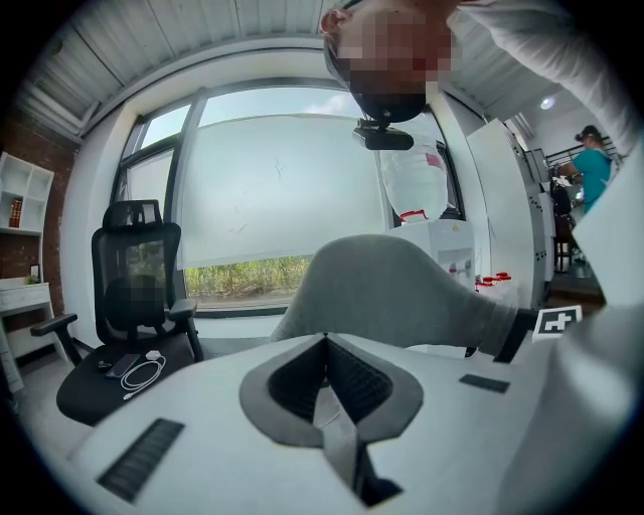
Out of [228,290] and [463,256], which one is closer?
[463,256]

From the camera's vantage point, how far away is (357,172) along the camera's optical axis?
1095 millimetres

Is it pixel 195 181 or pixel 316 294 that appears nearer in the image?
pixel 316 294

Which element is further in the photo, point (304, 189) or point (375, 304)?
point (304, 189)

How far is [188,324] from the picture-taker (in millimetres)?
418

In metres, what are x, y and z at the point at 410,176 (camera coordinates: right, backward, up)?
(0.335, -0.489, 0.312)

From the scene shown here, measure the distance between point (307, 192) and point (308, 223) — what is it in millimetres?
234

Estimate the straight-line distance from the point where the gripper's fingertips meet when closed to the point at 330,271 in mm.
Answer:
181

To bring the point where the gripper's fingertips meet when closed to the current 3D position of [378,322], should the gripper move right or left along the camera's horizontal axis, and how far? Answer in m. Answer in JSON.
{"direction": "right", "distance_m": 0.107}

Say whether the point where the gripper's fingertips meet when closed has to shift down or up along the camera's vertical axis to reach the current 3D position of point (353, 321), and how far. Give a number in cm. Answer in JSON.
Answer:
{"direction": "down", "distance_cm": 6.9}

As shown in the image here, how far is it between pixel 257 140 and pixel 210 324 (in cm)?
145.6

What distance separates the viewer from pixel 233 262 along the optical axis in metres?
0.978

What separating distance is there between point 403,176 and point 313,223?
66.6 centimetres

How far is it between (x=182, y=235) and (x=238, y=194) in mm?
549

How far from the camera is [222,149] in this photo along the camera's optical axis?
36.94 inches

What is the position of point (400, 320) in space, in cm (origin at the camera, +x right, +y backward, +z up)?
(16.5, -28.3, -13.0)

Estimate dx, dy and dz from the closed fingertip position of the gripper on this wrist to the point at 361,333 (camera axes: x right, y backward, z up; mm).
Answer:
(71, -167, -96)

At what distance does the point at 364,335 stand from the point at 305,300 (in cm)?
14.3

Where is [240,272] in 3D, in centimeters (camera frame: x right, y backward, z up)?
(-57.8, -100.4, -10.0)

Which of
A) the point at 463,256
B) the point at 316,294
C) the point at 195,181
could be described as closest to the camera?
the point at 316,294

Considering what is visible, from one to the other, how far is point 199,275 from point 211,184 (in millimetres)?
695

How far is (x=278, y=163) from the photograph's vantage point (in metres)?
1.008

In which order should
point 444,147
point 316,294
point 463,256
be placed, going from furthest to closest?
point 444,147 > point 463,256 > point 316,294

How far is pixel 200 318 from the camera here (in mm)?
935

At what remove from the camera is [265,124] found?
980 millimetres

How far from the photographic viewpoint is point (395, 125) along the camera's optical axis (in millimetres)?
472

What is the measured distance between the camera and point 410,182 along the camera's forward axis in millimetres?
496
